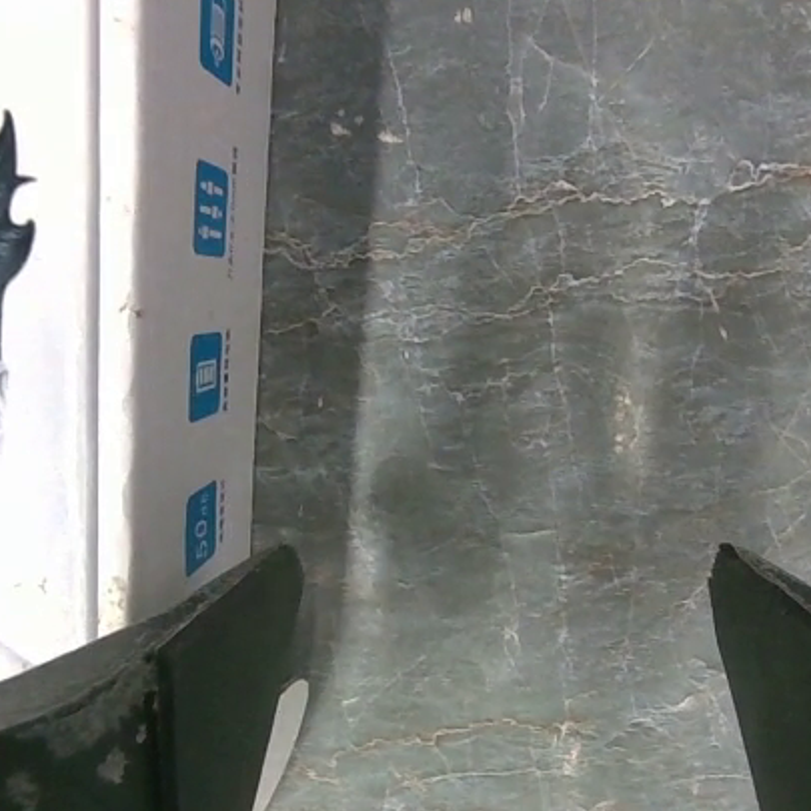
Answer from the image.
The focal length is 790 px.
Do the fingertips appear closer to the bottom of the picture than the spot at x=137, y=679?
No

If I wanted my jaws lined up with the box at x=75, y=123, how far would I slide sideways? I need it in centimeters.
Left 5.9 cm

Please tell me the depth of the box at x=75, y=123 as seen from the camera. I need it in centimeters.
Approx. 10.7 cm

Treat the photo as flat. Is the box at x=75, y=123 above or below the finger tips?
Above

